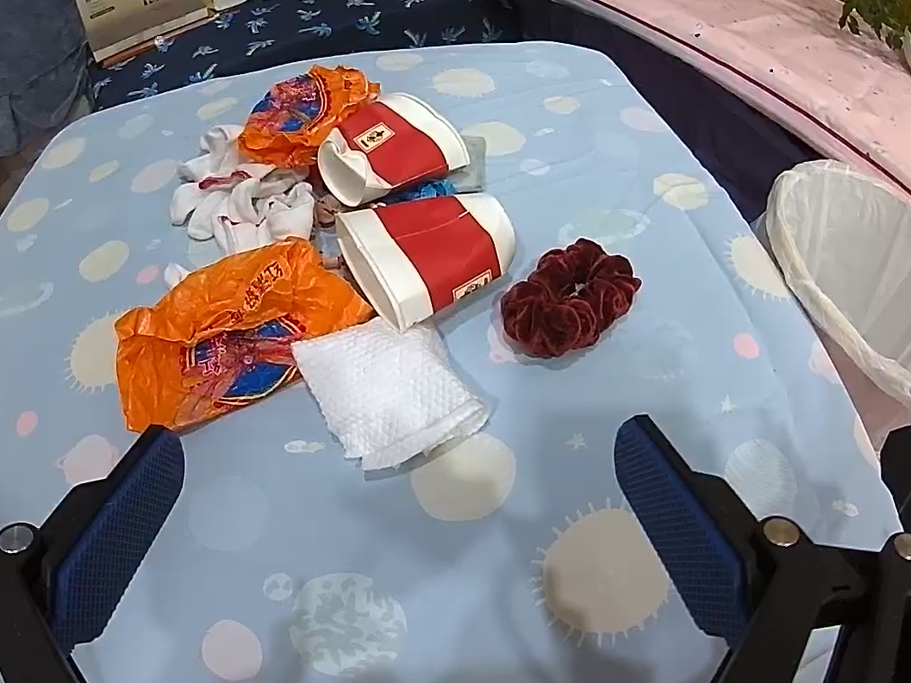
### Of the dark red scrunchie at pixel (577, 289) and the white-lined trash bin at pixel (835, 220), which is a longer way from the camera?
I think the white-lined trash bin.

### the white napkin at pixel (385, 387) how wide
Maybe 0.067 m.

